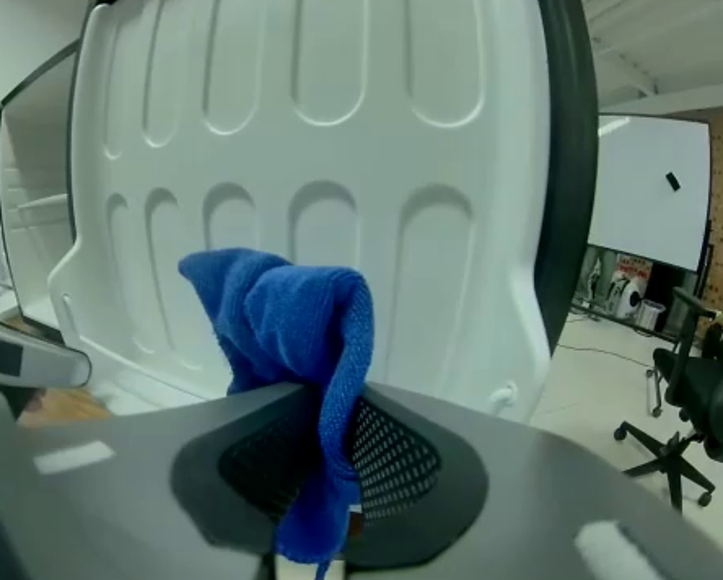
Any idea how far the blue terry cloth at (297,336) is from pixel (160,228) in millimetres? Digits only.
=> 146
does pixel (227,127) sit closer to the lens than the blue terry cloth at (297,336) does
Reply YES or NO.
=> NO
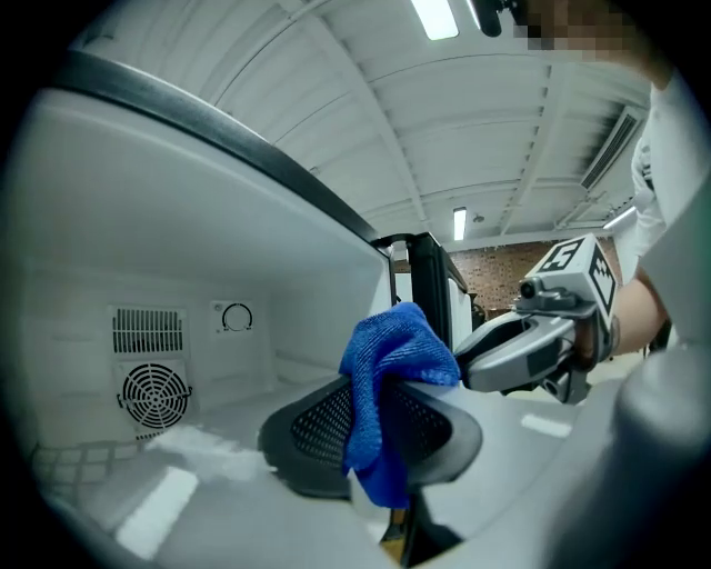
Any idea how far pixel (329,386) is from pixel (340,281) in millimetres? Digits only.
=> 120
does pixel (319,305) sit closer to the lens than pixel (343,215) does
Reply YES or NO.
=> NO
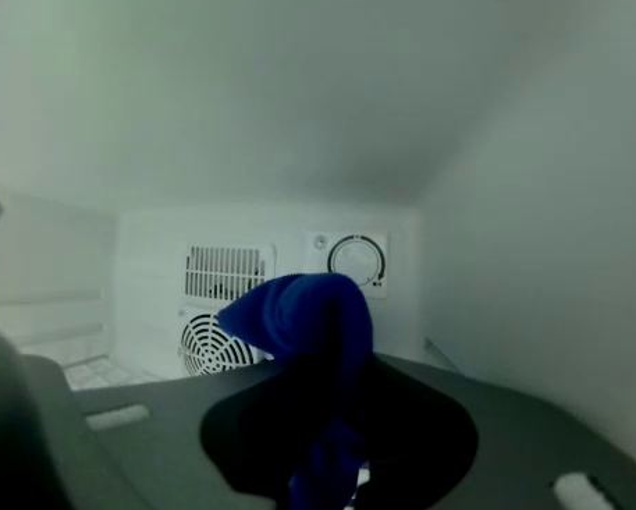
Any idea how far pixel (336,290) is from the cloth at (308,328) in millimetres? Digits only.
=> 21
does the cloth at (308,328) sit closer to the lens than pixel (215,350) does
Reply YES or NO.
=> YES
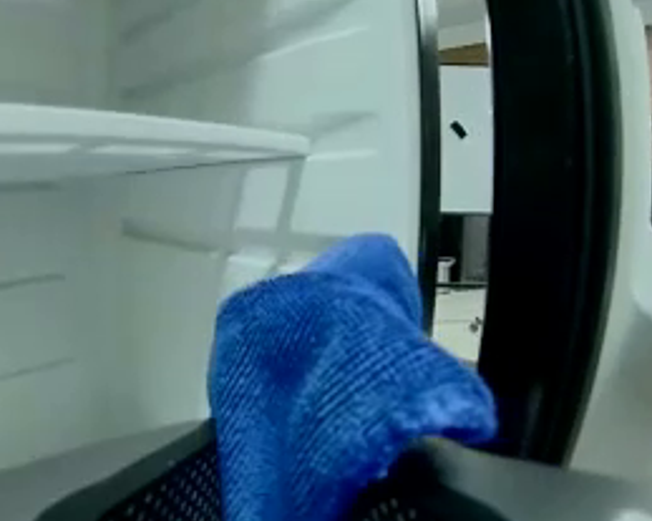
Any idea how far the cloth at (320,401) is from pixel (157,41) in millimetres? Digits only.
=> 192
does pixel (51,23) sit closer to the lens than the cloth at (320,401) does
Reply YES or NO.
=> NO
